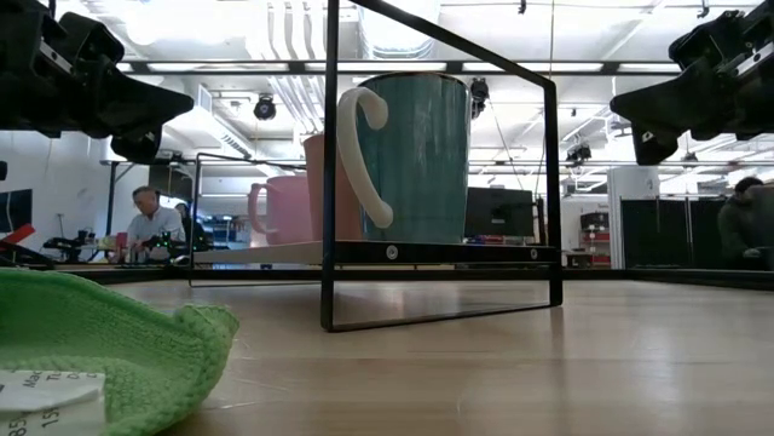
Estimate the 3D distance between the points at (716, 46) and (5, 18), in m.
0.67
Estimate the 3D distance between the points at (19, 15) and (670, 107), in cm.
54.6
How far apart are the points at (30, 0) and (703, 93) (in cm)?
63.9
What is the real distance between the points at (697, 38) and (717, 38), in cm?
1.9
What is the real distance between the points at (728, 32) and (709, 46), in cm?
1.8
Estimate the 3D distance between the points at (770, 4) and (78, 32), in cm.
66.9
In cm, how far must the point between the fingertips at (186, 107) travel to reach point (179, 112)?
0.9
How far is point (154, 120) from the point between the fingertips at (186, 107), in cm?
3.4
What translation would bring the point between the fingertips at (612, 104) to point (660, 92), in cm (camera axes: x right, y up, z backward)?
3.8, 0.7, 1.4
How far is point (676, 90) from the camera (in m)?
0.37
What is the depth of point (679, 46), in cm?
41.6
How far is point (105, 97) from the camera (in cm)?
36.1
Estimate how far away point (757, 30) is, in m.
0.32
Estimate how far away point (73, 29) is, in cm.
37.2
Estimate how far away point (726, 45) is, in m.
0.37
